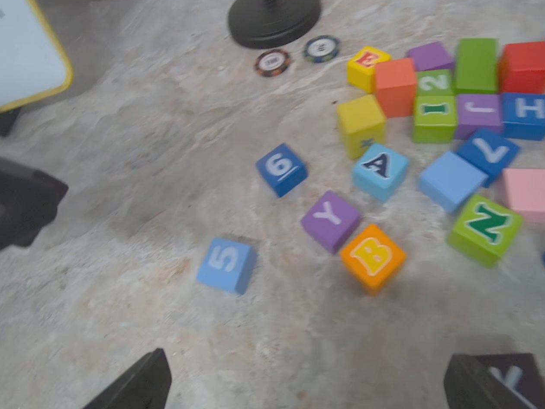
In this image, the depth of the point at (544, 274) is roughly 15.2 centimeters.
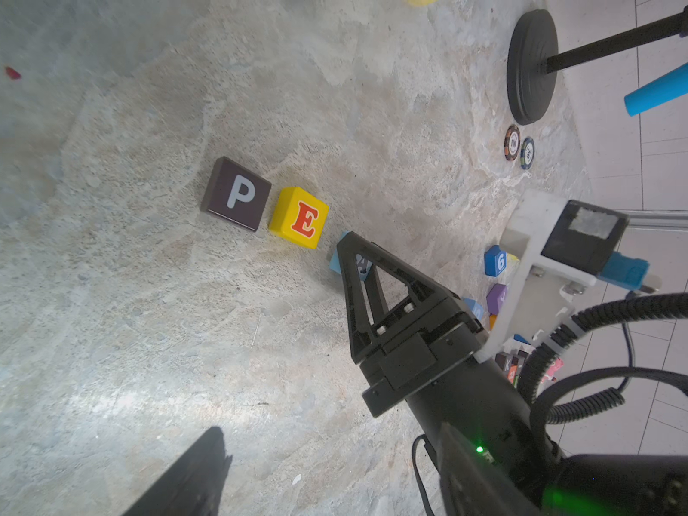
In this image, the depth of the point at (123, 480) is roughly 15.0 centimeters.
